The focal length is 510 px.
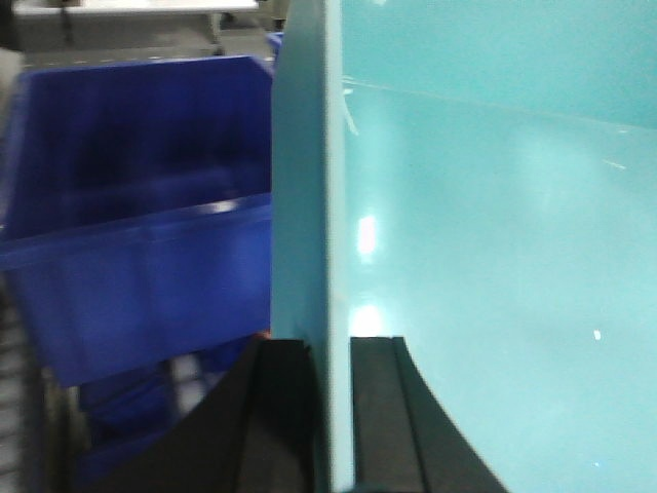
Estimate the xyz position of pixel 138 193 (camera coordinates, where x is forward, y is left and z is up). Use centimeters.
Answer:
(76.5, 26.9, 4.6)

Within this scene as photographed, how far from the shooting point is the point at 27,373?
21.70 inches

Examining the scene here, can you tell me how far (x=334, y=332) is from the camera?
0.317ft

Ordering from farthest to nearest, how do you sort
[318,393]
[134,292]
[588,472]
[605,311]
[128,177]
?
[128,177] > [134,292] > [605,311] > [588,472] > [318,393]

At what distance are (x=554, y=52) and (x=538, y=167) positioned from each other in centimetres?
5.6

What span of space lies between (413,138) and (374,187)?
33mm

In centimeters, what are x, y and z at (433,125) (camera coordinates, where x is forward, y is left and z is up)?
(24.8, -5.7, 4.8)

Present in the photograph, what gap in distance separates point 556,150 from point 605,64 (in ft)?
0.163

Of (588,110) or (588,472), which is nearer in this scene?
(588,472)

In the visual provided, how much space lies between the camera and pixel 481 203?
235 mm

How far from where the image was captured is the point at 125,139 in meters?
0.814

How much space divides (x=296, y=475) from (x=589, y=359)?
0.186 m

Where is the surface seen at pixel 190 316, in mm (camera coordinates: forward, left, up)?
(502, 125, -92)

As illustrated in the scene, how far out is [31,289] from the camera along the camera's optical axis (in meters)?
0.409

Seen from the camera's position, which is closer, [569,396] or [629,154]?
[569,396]

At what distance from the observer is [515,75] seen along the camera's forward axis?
0.250 metres

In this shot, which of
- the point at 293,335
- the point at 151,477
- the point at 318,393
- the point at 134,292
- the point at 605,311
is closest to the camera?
the point at 151,477

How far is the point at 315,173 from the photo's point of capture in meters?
0.129

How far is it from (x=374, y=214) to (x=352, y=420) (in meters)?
0.149

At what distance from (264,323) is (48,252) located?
0.226m

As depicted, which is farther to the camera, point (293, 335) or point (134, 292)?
point (134, 292)

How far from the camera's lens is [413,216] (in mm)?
227

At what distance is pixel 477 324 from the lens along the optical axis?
0.209 meters
